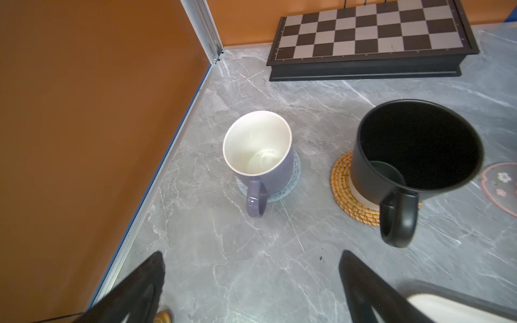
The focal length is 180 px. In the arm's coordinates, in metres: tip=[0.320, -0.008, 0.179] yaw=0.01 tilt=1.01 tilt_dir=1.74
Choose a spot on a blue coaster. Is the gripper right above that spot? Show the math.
Blue coaster: pixel (279, 195)
Where the gripper would land: (281, 267)
Gap right in the picture ≈ 0.004 m
Gap up in the picture ≈ 0.088 m
Picture right, in the arm's axes = (cos(yaw), sin(yaw)) = (cos(0.01), sin(0.01)) = (1.000, 0.010)
Picture up, in the arm's axes = (-sin(yaw), cos(yaw)) = (-0.010, 1.000)
Move = gap right · picture right + gap up · picture up = 0.004 · (1.000, 0.010) + 0.088 · (-0.010, 1.000) = (0.003, 0.088) m
Goal = tip + move = (0.320, -0.008) + (0.003, 0.088) = (0.323, 0.080) m
Distance to move = √(0.003² + 0.088²) = 0.088 m
Lined up (within 0.02 m)? 0.088 ≥ 0.02, so no
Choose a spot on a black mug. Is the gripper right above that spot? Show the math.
Black mug: pixel (417, 157)
Where the gripper would land: (281, 267)
Gap right in the picture ≈ 0.171 m
Gap up in the picture ≈ 0.101 m
Picture right, in the arm's axes = (cos(yaw), sin(yaw)) = (cos(0.01), sin(0.01)) = (1.000, 0.010)
Picture up, in the arm's axes = (-sin(yaw), cos(yaw)) = (-0.010, 1.000)
Move = gap right · picture right + gap up · picture up = 0.171 · (1.000, 0.010) + 0.101 · (-0.010, 1.000) = (0.170, 0.103) m
Goal = tip + move = (0.320, -0.008) + (0.170, 0.103) = (0.490, 0.095) m
Distance to move = √(0.170² + 0.103²) = 0.199 m
Lined up (within 0.02 m)? 0.199 ≥ 0.02, so no
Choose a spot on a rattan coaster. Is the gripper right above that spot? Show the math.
Rattan coaster: pixel (359, 212)
Where the gripper would land: (281, 267)
Gap right in the picture ≈ 0.108 m
Gap up in the picture ≈ 0.057 m
Picture right, in the arm's axes = (cos(yaw), sin(yaw)) = (cos(0.01), sin(0.01)) = (1.000, 0.010)
Picture up, in the arm's axes = (-sin(yaw), cos(yaw)) = (-0.010, 1.000)
Move = gap right · picture right + gap up · picture up = 0.108 · (1.000, 0.010) + 0.057 · (-0.010, 1.000) = (0.107, 0.058) m
Goal = tip + move = (0.320, -0.008) + (0.107, 0.058) = (0.427, 0.050) m
Distance to move = √(0.107² + 0.058²) = 0.122 m
Lined up (within 0.02 m)? 0.122 ≥ 0.02, so no
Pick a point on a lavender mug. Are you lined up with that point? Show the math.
Lavender mug: pixel (257, 144)
Where the gripper would land: (281, 267)
Gap right in the picture ≈ -0.020 m
Gap up in the picture ≈ 0.159 m
Picture right, in the arm's axes = (cos(yaw), sin(yaw)) = (cos(0.01), sin(0.01)) = (1.000, 0.010)
Picture up, in the arm's axes = (-sin(yaw), cos(yaw)) = (-0.010, 1.000)
Move = gap right · picture right + gap up · picture up = -0.020 · (1.000, 0.010) + 0.159 · (-0.010, 1.000) = (-0.022, 0.159) m
Goal = tip + move = (0.320, -0.008) + (-0.022, 0.159) = (0.298, 0.151) m
Distance to move = √((-0.022)² + 0.159²) = 0.161 m
Lined up (within 0.02 m)? 0.161 ≥ 0.02, so no
